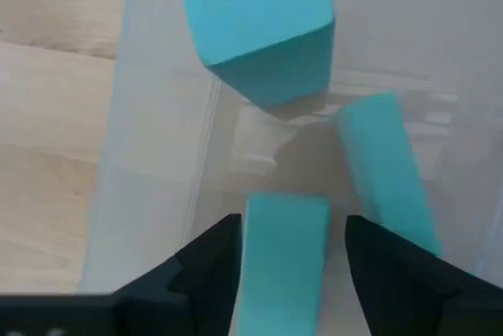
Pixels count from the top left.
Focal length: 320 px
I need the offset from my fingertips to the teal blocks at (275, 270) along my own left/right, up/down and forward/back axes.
0.7 cm to the left; 0.8 cm down; 1.0 cm back
